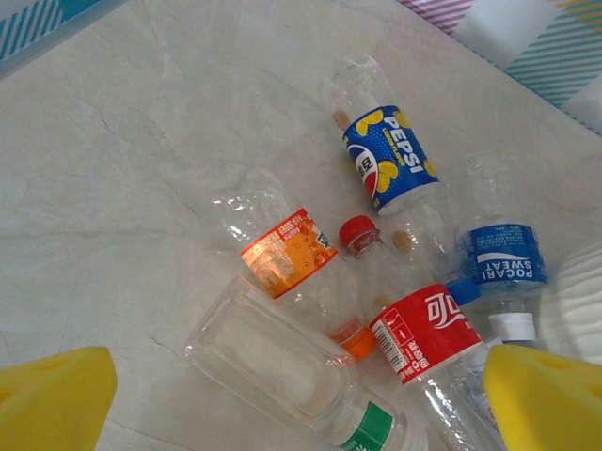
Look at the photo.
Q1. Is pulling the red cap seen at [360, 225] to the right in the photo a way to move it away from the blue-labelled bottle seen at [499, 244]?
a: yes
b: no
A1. b

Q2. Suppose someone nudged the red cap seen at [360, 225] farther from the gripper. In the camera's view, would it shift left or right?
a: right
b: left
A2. a

